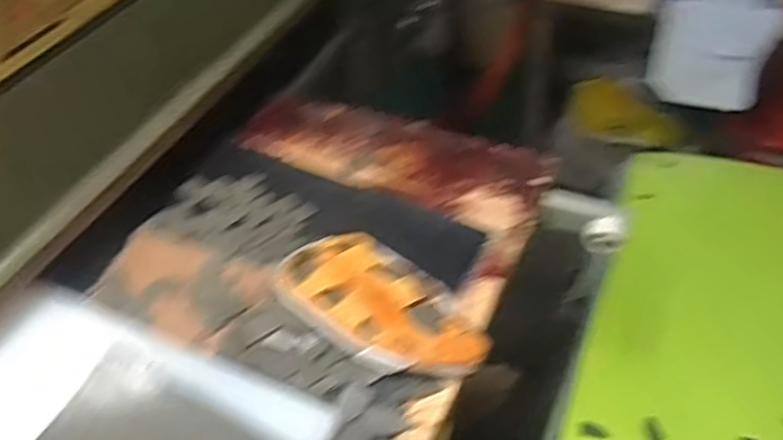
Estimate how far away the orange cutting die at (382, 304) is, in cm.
67.4
